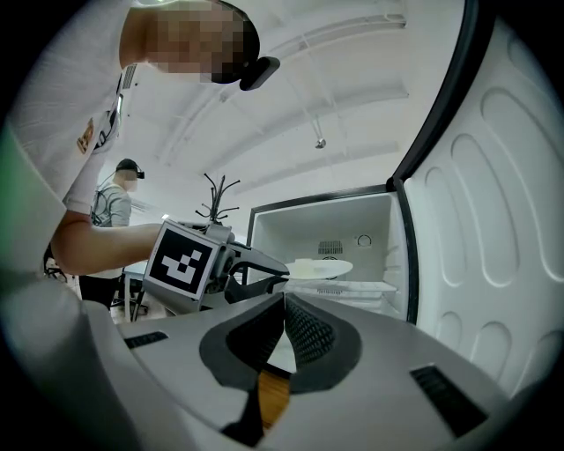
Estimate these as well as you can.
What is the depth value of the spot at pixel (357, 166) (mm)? 3628mm.
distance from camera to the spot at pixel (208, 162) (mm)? 4008mm.
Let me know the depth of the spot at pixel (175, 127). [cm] 249.8cm.
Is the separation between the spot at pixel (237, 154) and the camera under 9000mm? Yes.
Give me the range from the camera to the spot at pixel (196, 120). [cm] 246.1cm.
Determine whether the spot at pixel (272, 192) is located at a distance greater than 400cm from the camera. Yes.
